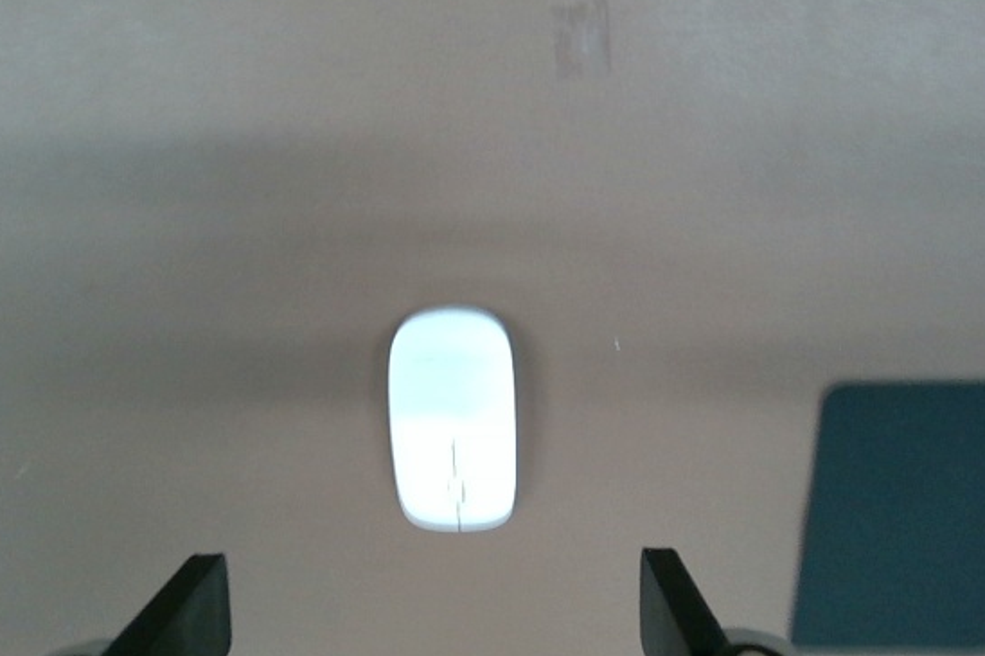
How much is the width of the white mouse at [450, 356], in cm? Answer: 5.9 centimetres.
